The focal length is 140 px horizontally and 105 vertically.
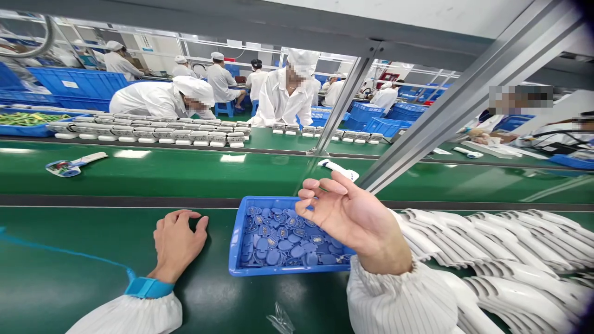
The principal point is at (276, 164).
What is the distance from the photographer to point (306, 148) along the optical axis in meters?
0.96

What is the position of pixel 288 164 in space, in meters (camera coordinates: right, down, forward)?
(0.136, -0.001, 1.711)

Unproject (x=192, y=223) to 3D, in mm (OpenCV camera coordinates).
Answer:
(-198, 184, 339)

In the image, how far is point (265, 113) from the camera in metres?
1.09

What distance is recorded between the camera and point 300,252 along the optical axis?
30.1cm

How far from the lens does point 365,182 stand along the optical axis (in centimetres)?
34.5

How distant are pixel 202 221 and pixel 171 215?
0.07m

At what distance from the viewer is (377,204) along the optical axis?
0.552 feet

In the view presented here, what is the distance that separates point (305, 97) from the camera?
1089 millimetres

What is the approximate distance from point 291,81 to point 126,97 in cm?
112.6

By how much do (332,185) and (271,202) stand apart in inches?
9.22

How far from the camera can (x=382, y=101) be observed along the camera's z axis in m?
3.19

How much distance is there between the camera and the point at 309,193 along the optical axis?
0.19 meters

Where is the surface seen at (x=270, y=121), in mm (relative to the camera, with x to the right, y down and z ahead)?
(-54, -456, 1148)

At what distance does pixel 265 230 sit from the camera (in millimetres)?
330
